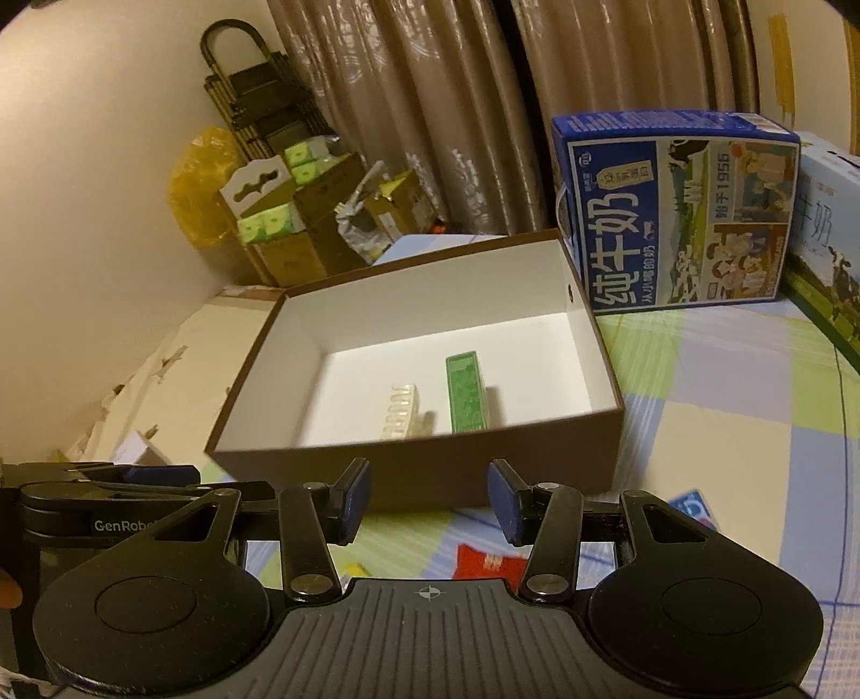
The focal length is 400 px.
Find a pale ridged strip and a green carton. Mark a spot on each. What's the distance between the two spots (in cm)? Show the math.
Pale ridged strip: at (400, 412), depth ≈ 38.9 cm
Green carton: at (467, 391), depth ≈ 36.5 cm
Offset in the image plane ≈ 6.6 cm
Depth offset = 38.9 − 36.5 = 2.4 cm
Straight-line distance = √(offset in the image plane² + depth offset²) = √(6.6² + 2.4²) = 7.0 cm
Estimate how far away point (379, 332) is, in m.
0.529
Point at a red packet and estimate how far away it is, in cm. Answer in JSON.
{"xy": [487, 562], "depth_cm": 28.7}
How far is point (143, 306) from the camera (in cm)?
139.5
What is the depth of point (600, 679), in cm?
3.6
